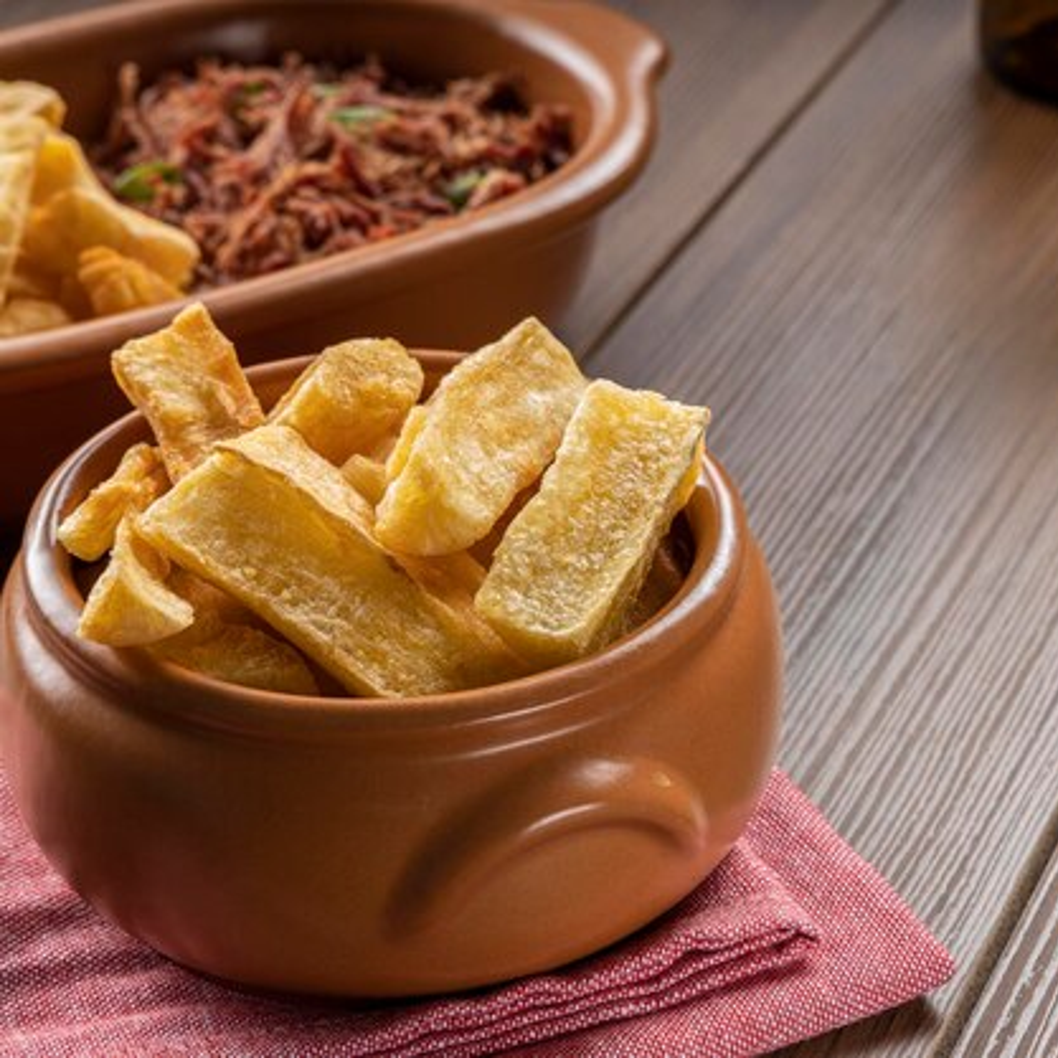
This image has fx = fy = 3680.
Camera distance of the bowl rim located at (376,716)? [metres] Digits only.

0.655

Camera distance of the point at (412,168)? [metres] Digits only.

0.974

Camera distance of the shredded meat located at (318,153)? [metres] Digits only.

0.980

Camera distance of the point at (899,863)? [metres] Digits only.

0.767

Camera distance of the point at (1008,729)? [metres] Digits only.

0.813

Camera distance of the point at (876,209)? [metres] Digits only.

1.070

